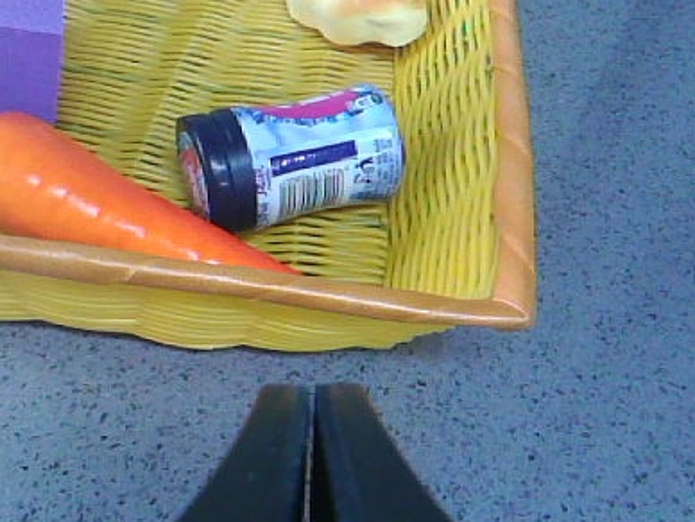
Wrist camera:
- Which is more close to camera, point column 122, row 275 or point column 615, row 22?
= point column 122, row 275
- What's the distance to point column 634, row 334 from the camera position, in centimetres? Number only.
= 36.1
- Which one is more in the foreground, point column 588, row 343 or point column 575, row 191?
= point column 588, row 343
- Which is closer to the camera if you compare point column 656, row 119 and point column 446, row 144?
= point column 446, row 144
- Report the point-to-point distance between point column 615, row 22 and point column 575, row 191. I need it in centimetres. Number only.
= 15.6
